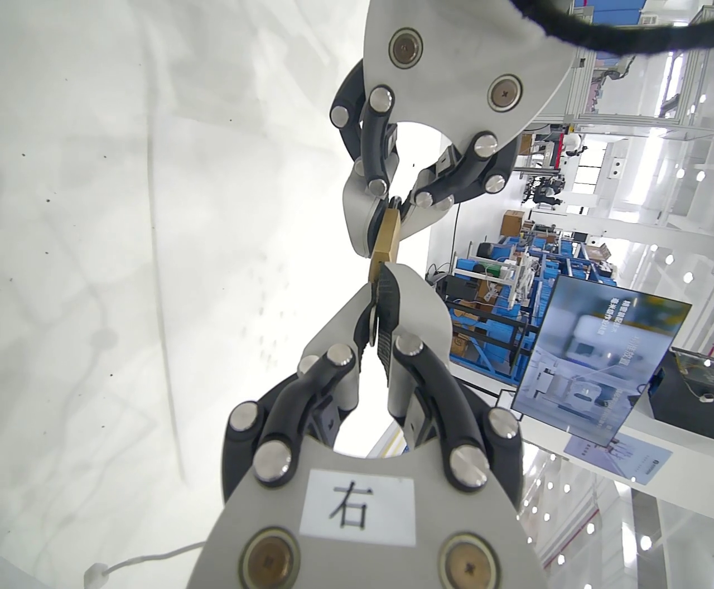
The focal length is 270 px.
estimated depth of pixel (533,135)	320.5 centimetres
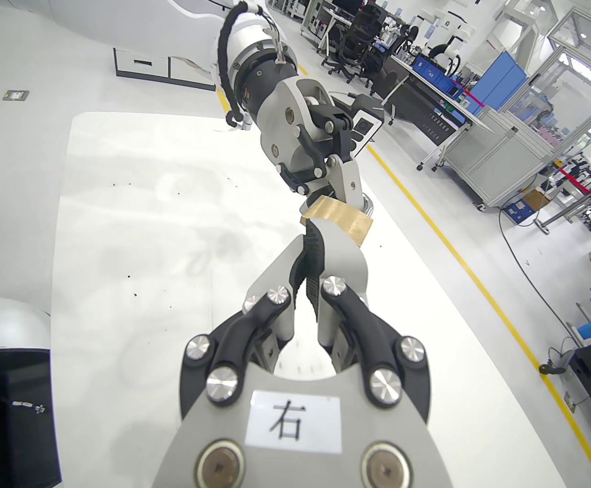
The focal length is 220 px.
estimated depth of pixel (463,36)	264.0 centimetres
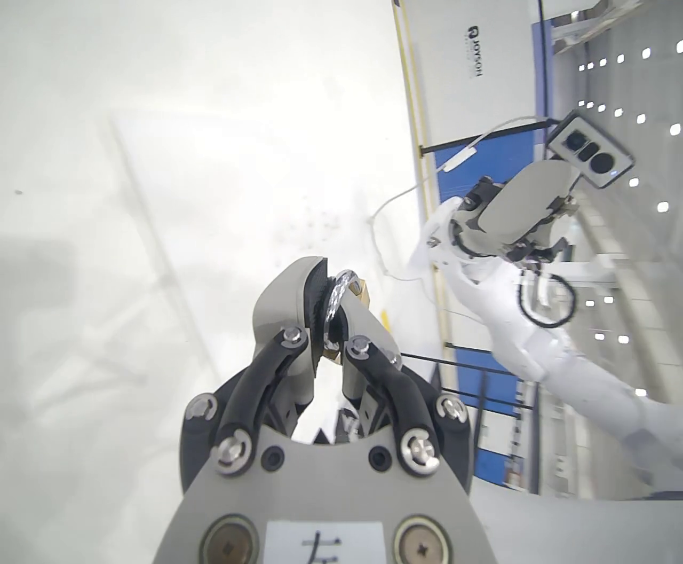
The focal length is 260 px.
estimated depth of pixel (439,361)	217.2 centimetres
